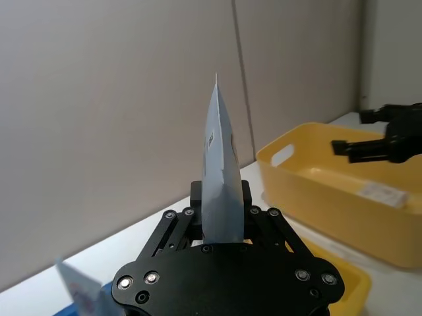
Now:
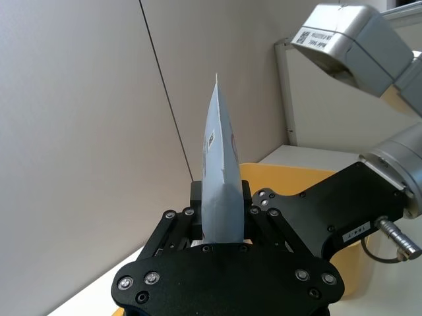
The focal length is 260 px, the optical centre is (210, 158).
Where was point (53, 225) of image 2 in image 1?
[125, 159]
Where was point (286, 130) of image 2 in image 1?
[358, 95]
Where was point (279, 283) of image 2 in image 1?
on the gripper
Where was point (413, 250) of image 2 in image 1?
out of view
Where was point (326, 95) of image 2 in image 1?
[419, 56]
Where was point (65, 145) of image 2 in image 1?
[140, 84]
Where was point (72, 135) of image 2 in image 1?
[147, 76]
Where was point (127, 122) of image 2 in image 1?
[197, 68]
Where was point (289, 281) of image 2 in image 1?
on the gripper
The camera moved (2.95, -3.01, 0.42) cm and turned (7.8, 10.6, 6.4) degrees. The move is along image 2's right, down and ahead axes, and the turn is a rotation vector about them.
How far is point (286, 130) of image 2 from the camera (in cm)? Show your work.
In image 1: (358, 95)
Lens distortion: small
Without the rotation = (358, 95) rotated by (-7.8, -10.6, -6.4) degrees = (292, 123)
Disparity in y = 123 − 130 = -7 px, too small to triangulate
Estimated depth ≈ 107.0 cm
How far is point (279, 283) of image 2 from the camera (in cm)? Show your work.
In image 1: it moves with the camera, so can't triangulate
Estimated depth ≈ 9.5 cm
